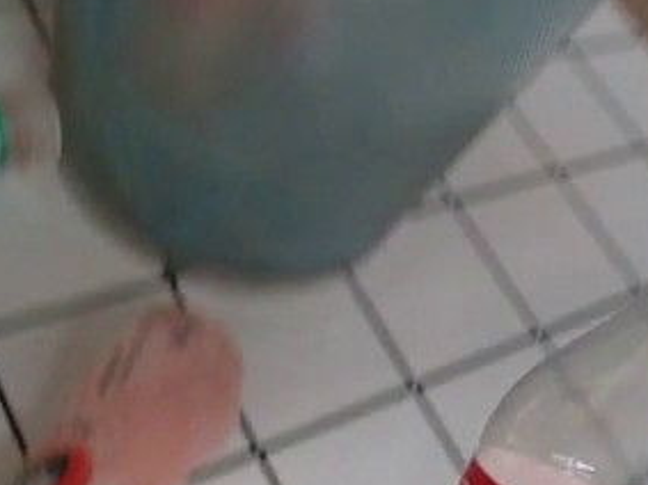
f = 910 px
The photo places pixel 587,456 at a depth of 16.6 cm.
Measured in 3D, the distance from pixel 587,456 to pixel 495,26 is 20.0 cm.
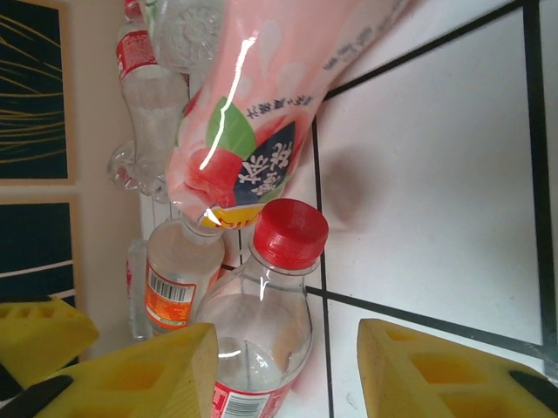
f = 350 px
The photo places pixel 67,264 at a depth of 61.3 cm.
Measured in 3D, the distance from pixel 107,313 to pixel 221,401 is 56.5 cm.
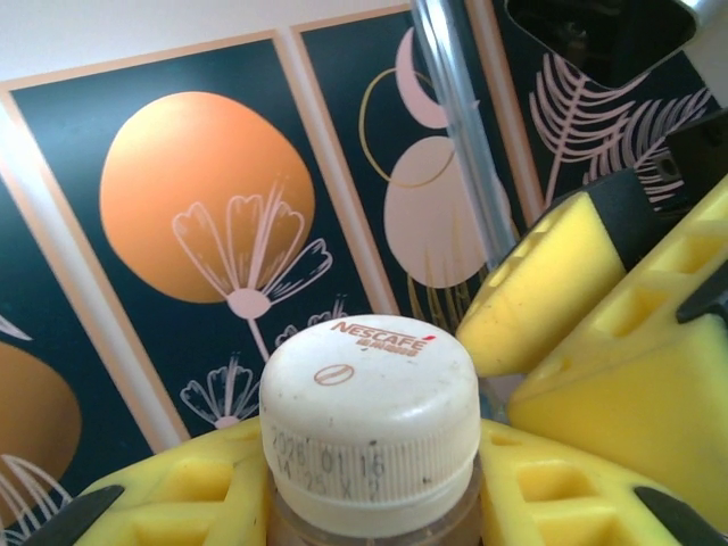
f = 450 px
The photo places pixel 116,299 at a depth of 51.6 cm.
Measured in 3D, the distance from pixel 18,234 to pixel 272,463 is 53.6 cm.
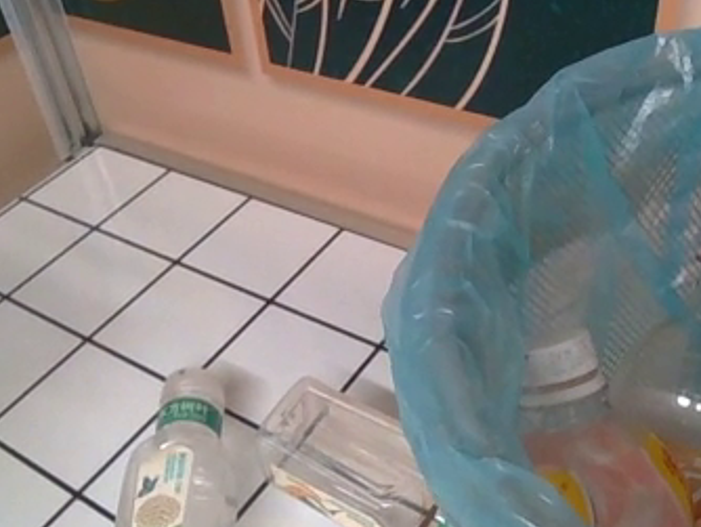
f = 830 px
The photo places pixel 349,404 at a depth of 50.7 cm.
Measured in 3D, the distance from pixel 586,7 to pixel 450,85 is 12.0 cm.
